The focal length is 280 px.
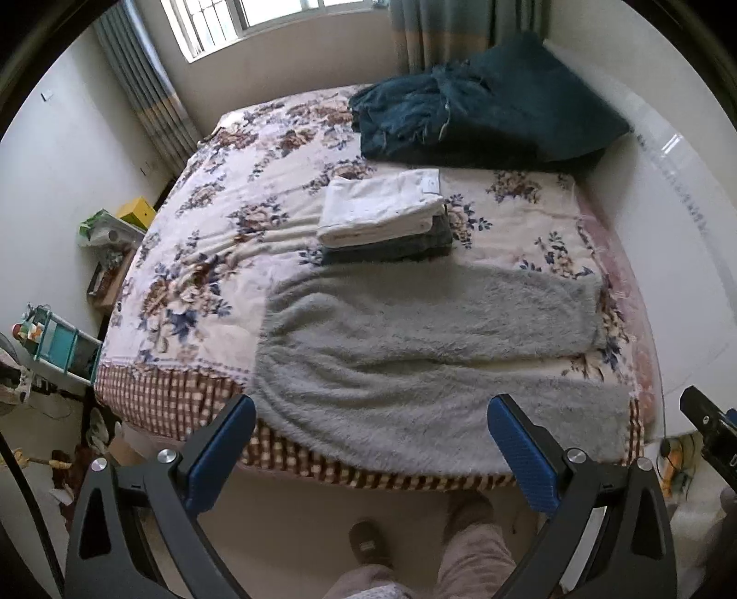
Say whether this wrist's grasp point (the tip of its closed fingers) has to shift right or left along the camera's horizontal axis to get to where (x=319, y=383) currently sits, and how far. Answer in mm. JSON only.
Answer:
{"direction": "left", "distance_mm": 112}

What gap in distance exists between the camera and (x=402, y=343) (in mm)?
585

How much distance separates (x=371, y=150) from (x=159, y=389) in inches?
39.74

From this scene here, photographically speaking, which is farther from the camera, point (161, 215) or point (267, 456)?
point (161, 215)

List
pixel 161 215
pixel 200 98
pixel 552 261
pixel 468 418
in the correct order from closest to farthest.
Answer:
pixel 468 418 < pixel 552 261 < pixel 161 215 < pixel 200 98

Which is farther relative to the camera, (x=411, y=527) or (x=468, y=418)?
(x=411, y=527)

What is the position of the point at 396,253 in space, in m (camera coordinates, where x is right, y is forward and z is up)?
(0.055, 0.673, 0.140)

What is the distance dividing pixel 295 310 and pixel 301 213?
0.341m

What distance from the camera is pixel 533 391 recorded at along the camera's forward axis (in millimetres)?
522

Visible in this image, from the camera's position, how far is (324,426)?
1.660 ft

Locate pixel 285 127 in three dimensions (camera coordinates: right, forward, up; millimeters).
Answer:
(-433, 1120, 897)

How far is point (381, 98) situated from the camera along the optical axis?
2.924ft

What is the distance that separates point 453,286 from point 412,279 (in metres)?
0.100

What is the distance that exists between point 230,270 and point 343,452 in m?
0.580

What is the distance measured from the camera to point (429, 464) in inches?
17.90

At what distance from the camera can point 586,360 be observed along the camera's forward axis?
541mm

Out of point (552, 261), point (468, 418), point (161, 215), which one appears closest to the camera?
point (468, 418)

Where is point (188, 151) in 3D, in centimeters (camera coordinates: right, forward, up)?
(-156.1, 170.6, 133.8)

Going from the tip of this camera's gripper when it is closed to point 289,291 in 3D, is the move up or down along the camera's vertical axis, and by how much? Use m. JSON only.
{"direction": "up", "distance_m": 0.082}

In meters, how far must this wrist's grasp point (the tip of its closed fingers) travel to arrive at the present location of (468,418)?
0.439

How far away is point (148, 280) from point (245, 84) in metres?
1.573

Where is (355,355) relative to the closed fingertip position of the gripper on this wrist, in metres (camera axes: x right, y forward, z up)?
(-0.038, 0.445, -0.056)

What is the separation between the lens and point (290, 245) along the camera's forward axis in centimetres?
73.2

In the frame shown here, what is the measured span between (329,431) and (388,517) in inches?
28.60

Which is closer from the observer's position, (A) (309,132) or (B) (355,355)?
(B) (355,355)

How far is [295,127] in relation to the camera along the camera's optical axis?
3.618 feet

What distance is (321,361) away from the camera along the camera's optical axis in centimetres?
58.0
